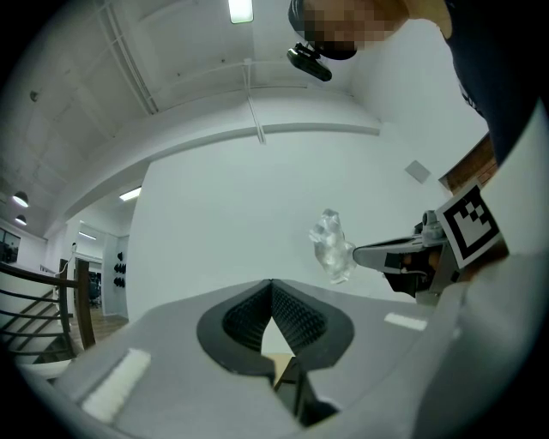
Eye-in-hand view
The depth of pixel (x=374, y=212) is 65.3 cm.
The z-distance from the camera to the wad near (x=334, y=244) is 18.5 cm.
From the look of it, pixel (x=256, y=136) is 89.4 cm from the camera.
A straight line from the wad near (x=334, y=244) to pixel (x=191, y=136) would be 122.7 cm long.
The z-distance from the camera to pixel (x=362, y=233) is 60.7 cm.
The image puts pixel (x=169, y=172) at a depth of 79.1 cm.
